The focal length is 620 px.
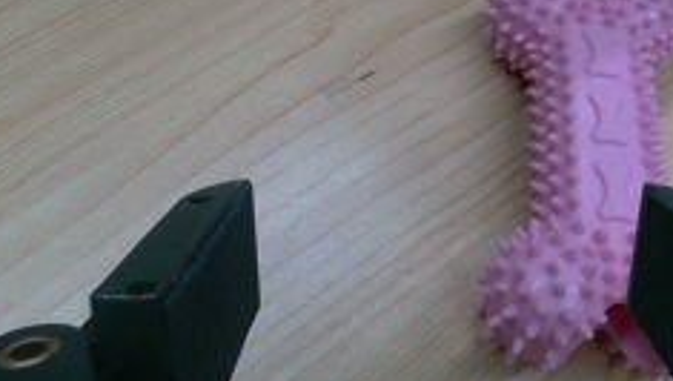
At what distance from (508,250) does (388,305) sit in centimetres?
3.6

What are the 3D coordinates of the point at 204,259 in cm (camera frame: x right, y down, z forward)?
(-1.6, 0.9, 8.0)

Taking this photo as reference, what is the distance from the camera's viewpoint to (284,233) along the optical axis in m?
0.167

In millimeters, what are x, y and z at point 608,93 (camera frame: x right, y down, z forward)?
(68, -24, 150)

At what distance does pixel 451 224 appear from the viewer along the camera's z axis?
0.547ft

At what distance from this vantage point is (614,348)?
0.148 meters

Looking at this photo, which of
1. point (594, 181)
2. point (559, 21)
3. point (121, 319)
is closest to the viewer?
point (121, 319)

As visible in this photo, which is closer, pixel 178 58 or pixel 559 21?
pixel 559 21

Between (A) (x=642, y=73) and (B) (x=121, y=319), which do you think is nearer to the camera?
(B) (x=121, y=319)

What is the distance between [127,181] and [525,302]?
10.9 centimetres

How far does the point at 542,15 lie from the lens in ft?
0.542

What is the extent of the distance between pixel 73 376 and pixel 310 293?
0.318ft

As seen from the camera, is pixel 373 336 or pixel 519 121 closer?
pixel 373 336

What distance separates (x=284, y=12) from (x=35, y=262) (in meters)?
0.103

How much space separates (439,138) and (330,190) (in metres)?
0.036

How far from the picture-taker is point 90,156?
0.177 m

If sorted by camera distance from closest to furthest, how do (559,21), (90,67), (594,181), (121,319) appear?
1. (121,319)
2. (594,181)
3. (559,21)
4. (90,67)

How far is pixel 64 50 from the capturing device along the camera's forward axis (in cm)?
19.4

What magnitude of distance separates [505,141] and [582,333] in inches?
2.75

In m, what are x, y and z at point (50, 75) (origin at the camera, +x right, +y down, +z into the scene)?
(-0.084, -0.034, 0.190)

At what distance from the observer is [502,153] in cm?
17.7

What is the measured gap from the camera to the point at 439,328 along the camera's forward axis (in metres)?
0.154

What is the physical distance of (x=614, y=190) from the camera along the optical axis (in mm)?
137
